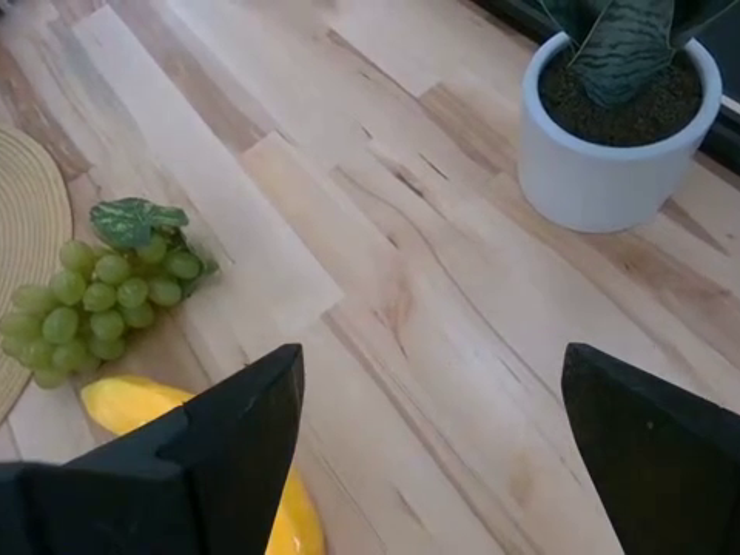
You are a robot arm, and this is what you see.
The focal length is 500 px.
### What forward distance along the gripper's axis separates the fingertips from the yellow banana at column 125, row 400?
14.0 cm

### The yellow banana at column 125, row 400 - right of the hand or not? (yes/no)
no

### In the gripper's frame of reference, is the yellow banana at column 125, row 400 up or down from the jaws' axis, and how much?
10.3 cm down

